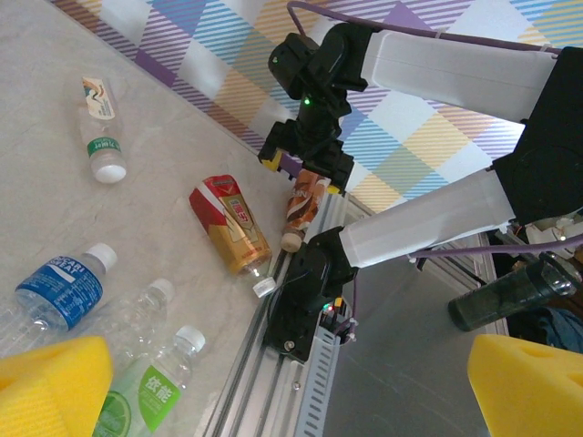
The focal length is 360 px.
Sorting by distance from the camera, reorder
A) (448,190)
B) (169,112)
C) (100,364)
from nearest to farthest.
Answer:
(100,364) < (448,190) < (169,112)

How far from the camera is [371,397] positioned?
1.735 feet

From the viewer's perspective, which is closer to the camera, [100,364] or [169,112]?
[100,364]

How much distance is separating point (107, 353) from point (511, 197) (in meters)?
0.320

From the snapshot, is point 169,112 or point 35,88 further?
point 169,112

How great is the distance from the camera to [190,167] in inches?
23.21

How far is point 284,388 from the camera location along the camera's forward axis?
0.465 m

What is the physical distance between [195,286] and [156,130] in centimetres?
28.1

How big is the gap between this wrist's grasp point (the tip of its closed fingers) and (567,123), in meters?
0.290

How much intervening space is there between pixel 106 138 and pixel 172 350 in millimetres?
286

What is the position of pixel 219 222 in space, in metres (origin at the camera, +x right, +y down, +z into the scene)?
(-0.091, 0.004, 0.492)

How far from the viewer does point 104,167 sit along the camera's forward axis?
451 mm

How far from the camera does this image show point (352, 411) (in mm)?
500

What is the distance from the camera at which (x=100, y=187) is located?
48.0cm

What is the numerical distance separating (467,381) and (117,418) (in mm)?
617

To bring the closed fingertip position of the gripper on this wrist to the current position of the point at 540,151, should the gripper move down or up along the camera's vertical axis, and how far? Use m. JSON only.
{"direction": "up", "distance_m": 0.089}

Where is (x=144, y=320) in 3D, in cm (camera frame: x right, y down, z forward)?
(-15.6, 11.2, 39.2)

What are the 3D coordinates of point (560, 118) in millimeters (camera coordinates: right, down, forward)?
(206, -76, 266)

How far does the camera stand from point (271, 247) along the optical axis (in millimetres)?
591

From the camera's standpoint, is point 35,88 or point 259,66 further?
point 259,66

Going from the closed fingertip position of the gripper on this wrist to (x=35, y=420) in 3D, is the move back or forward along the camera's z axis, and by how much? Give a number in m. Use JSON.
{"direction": "back", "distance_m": 0.026}

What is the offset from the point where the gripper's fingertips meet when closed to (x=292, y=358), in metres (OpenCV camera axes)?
(0.008, 0.154, 0.393)

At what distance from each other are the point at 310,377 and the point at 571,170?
1.271 feet

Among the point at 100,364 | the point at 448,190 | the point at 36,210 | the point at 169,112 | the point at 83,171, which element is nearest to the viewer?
the point at 100,364

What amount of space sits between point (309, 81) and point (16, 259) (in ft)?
1.294

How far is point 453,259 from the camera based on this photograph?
898 millimetres

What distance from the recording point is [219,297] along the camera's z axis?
48.7cm
